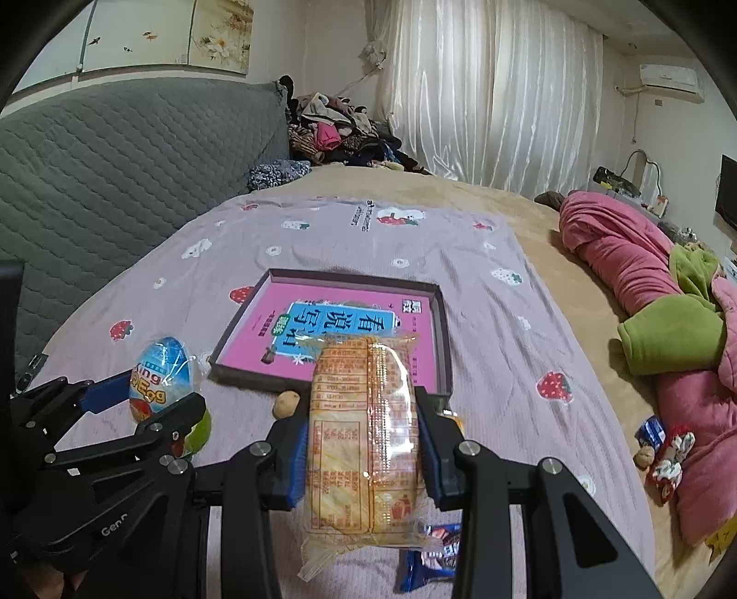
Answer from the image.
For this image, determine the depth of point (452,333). 16.6 in
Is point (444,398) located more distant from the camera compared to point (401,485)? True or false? true
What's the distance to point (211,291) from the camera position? 18.7 in
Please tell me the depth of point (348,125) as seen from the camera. 62.5 in
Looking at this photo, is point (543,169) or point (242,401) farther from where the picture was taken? point (543,169)
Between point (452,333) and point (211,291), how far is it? 17.1 in
